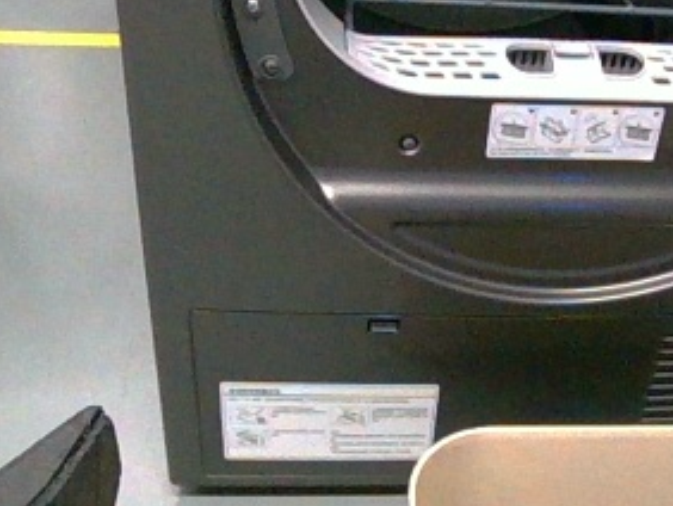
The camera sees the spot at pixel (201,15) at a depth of 57 cm.
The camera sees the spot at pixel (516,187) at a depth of 64 cm.
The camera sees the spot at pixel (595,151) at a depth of 63 cm.
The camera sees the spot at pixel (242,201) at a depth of 63 cm.
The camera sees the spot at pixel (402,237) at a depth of 65 cm.
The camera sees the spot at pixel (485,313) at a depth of 68 cm.
